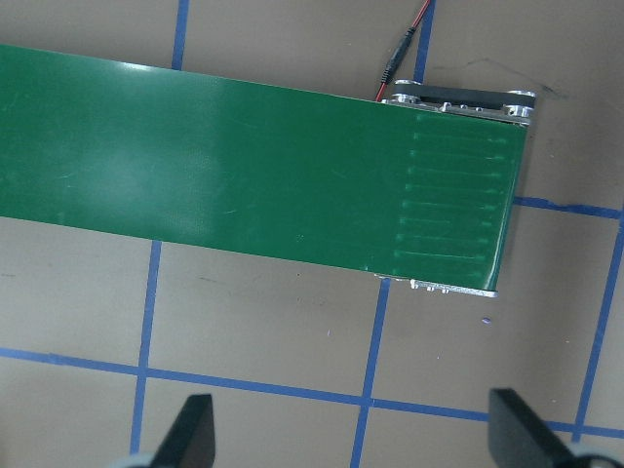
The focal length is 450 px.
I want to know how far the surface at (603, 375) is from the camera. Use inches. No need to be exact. ~19 in
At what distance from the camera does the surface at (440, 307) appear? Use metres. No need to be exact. ~0.48 m
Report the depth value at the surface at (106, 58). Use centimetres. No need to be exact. ~45 cm
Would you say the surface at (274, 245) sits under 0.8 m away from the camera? Yes
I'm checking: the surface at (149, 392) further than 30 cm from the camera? Yes
